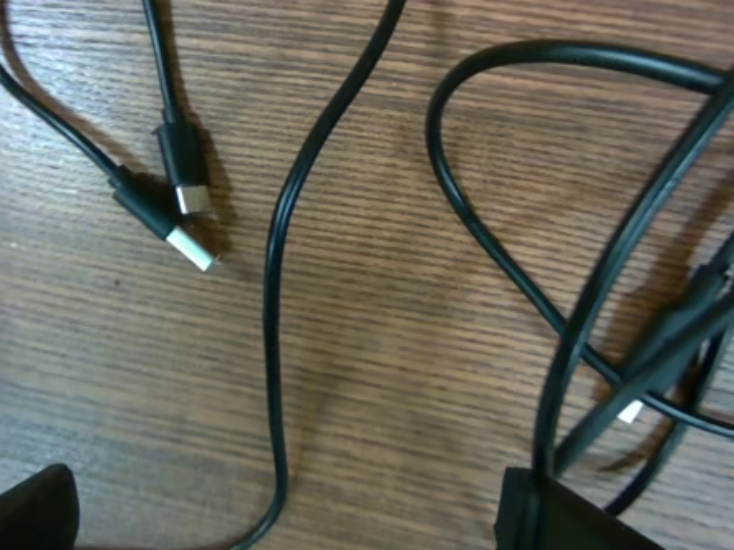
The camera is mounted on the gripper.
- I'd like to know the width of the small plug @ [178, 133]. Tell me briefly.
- Around 1.0 centimeters across.
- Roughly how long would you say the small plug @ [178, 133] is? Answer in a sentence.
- I'd say 2.6 centimeters.
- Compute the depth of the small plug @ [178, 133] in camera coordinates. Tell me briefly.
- 13.2 centimeters, roughly.
